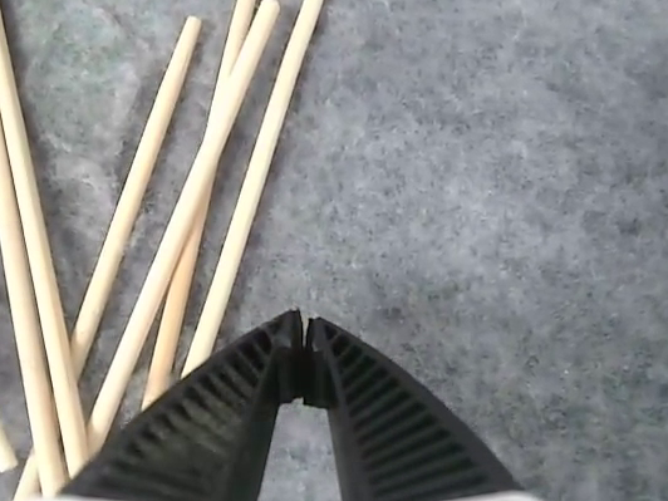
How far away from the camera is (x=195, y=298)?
0.525 feet

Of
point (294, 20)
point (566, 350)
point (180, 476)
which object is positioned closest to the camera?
point (180, 476)

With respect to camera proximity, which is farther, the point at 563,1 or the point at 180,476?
the point at 563,1

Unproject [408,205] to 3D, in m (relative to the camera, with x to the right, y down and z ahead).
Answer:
(0.021, -0.013, 0.161)

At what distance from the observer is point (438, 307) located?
0.507ft

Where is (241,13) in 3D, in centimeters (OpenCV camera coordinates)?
(-2.8, -7.3, 17.4)

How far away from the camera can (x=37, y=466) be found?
0.15m

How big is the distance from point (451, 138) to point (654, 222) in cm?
6.0

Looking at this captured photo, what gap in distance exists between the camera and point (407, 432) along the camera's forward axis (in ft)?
0.31

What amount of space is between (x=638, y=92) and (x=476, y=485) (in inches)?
5.06

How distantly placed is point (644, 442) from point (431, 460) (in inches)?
3.33

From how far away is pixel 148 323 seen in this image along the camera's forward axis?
154 millimetres

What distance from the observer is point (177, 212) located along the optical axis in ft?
0.52

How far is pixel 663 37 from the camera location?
0.532ft

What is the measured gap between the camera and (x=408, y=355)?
153mm

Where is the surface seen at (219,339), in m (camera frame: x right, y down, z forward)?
(-0.032, 0.025, 0.158)

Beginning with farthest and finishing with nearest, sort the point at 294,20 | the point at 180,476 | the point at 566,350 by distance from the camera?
the point at 294,20, the point at 566,350, the point at 180,476

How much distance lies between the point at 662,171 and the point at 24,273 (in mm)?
180

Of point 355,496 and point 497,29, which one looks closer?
point 355,496

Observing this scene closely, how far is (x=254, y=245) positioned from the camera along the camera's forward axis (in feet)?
0.53

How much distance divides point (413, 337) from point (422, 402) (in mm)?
53

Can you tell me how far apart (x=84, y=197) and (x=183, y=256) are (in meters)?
0.04

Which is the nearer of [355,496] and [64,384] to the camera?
[355,496]
